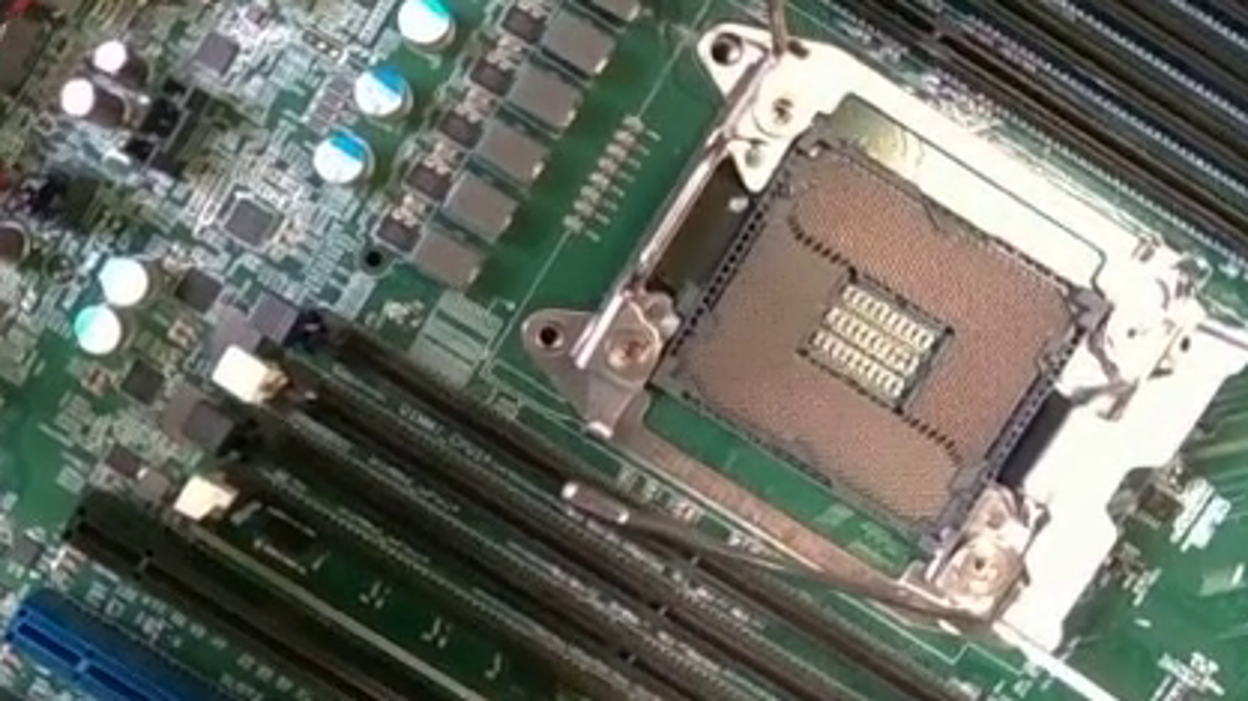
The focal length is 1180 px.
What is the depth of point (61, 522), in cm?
20.7
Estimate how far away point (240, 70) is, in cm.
20.0
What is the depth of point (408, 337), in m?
0.203
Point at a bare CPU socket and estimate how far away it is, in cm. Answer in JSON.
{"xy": [872, 340], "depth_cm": 20.1}
